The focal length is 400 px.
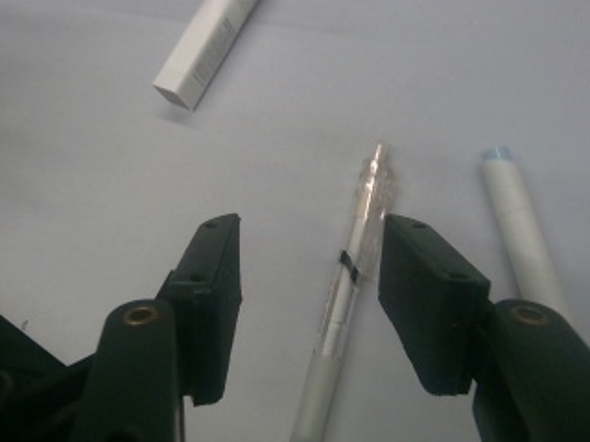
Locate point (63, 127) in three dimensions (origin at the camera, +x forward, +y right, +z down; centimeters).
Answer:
(24.8, -14.9, -6.0)

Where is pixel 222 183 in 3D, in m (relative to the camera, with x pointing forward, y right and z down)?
(0.205, -0.038, -0.019)

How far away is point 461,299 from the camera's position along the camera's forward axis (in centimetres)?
7.1

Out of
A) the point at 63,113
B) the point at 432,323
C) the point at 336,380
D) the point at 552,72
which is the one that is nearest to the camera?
the point at 432,323

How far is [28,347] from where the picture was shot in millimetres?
212

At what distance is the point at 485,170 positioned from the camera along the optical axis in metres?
0.17

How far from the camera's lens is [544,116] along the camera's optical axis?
176mm

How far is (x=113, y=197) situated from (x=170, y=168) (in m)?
0.04

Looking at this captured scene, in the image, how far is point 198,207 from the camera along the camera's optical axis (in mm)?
204

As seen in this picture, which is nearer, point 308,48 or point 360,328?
point 360,328

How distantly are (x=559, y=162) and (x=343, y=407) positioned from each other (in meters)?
0.13

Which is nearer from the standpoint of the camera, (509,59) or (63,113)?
(509,59)

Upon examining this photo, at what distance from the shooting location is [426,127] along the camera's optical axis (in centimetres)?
18.7

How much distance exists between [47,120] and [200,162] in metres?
0.13

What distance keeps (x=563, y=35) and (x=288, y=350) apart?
7.27 inches

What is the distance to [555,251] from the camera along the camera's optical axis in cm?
15.8

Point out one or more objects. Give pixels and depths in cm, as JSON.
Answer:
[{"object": "pen", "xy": [345, 304], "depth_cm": 16.6}, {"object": "marker", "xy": [519, 229], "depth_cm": 15.3}]

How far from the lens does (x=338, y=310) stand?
165mm
